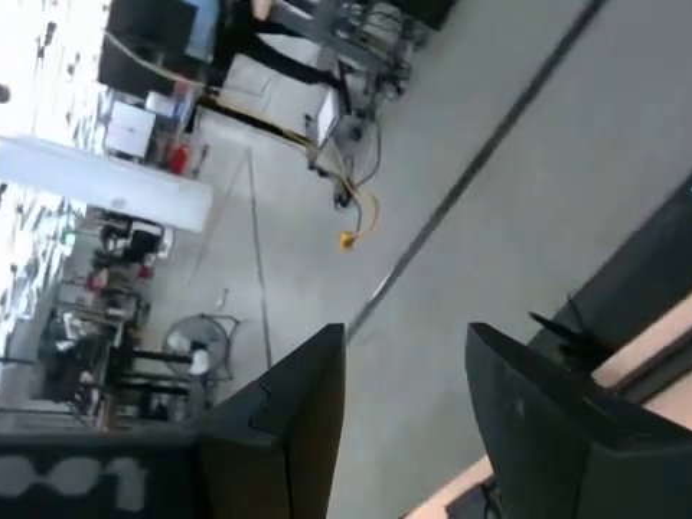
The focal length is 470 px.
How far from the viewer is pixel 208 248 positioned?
203.42 inches

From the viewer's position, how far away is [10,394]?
4.06 meters

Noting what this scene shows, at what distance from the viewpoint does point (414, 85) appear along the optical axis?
8.173 feet

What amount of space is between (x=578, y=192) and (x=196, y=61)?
2.24 m

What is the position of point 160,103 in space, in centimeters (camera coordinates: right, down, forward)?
(-113.0, -95.6, 290.3)

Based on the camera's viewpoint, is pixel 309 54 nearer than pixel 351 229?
No

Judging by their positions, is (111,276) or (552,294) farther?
(111,276)

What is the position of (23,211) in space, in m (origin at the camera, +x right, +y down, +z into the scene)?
(-2.876, -0.431, 4.272)

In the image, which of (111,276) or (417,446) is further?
(111,276)

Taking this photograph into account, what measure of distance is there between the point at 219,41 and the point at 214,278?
281.6cm

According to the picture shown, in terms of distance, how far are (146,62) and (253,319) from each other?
2.01 metres

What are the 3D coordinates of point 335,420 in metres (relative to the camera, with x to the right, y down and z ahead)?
(-0.002, 0.031, 0.089)

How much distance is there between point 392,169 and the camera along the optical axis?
99.08 inches

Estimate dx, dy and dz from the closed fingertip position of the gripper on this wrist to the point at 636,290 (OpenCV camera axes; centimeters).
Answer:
(41.8, 2.6, 56.4)

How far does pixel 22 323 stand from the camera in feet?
14.32

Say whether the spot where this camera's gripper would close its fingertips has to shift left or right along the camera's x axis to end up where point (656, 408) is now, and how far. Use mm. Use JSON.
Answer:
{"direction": "right", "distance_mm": 228}

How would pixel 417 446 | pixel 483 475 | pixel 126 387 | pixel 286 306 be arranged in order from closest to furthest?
pixel 483 475 → pixel 417 446 → pixel 286 306 → pixel 126 387

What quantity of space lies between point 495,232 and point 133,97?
2417mm

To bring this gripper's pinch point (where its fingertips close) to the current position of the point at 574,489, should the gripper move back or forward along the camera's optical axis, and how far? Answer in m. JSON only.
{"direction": "back", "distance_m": 0.048}

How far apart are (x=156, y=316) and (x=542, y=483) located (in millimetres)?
5438

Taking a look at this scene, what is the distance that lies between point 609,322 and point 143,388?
13.775ft

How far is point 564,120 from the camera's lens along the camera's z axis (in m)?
1.55

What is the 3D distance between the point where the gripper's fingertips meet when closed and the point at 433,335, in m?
1.89

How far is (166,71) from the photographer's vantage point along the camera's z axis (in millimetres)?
2735

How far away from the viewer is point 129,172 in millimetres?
4200

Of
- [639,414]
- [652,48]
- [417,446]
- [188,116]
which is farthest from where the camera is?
[188,116]

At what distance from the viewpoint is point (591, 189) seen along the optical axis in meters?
1.40
